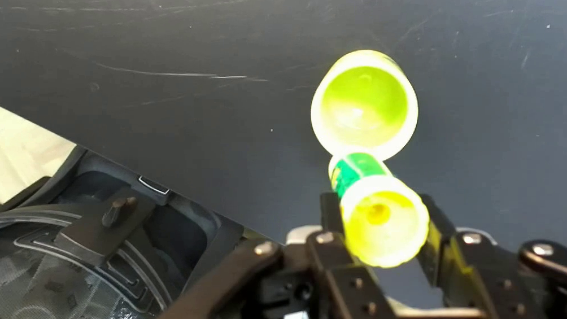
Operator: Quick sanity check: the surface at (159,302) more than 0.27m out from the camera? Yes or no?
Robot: yes
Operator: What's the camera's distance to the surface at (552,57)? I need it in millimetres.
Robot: 380mm
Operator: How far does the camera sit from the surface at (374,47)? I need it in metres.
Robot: 0.407m
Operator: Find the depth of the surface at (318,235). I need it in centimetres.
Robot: 12.8cm
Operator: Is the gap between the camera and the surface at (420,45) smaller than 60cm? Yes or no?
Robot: yes
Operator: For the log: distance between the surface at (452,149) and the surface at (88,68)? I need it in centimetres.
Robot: 40.4cm
